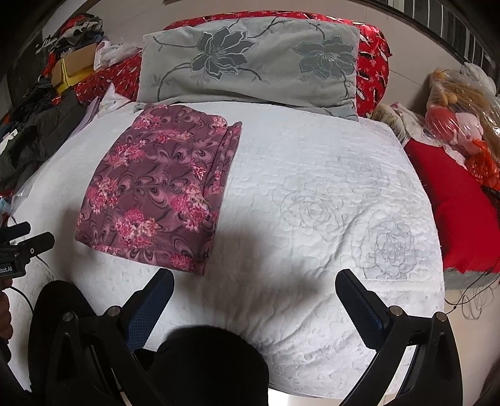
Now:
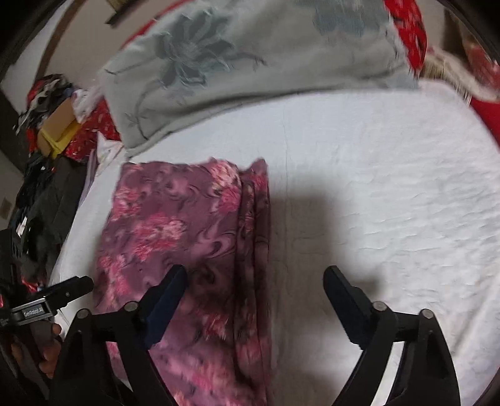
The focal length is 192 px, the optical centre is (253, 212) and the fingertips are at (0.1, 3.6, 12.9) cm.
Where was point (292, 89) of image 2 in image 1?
[270, 101]
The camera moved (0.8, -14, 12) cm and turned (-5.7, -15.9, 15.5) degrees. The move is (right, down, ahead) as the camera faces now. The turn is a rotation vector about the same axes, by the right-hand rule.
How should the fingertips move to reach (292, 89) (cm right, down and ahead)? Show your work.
In image 1: (270, 101)
Lens distortion: too large to triangulate
Depth by eye ≈ 24.9 cm
Right of the camera ≈ 6.1 cm
Down from the camera ≈ -19.0 cm
From the fingertips = (right, down, depth) - fingertips = (6.1, -19.0, 24.9) - (0.1, 3.6, 12.9) = (6.0, -22.6, 12.0) cm
Would closing now pinch that exact spot? no
